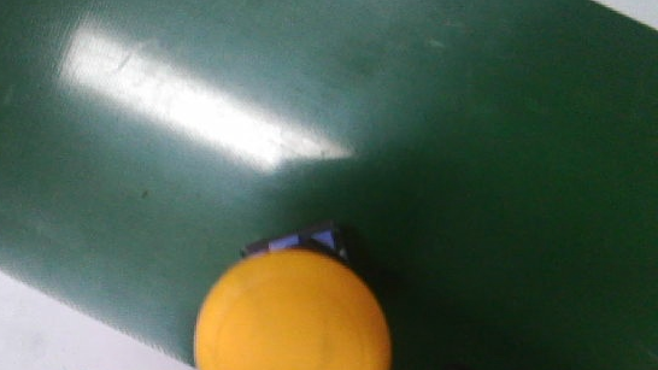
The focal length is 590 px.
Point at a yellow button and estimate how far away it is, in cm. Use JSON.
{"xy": [292, 336], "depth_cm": 12.2}
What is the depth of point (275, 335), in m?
0.122
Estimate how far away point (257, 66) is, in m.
0.180
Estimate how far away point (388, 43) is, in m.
0.175
